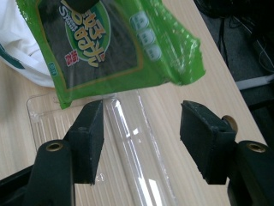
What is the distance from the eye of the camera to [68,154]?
0.206ft

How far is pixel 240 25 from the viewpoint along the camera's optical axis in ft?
5.518

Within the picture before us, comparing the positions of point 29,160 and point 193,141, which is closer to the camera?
point 193,141

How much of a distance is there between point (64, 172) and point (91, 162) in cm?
1.9

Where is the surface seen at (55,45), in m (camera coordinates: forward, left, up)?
(0.161, 0.073, 0.051)

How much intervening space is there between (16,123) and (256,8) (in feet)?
6.663

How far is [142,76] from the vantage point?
0.125m

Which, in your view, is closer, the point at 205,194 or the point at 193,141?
the point at 193,141

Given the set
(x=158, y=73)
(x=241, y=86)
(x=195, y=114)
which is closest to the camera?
(x=195, y=114)

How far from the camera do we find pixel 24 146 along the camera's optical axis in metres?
0.274

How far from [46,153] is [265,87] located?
178.5 centimetres

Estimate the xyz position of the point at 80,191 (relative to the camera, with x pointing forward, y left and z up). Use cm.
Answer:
(28.1, 8.8, -13.6)

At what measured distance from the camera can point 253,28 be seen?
1.639m

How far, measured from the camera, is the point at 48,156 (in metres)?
0.062

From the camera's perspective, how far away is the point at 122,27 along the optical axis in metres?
0.118

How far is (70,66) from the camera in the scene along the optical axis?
159 millimetres

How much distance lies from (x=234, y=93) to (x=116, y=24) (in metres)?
0.438

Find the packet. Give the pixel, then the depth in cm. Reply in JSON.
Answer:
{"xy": [103, 42], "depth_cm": 13.2}
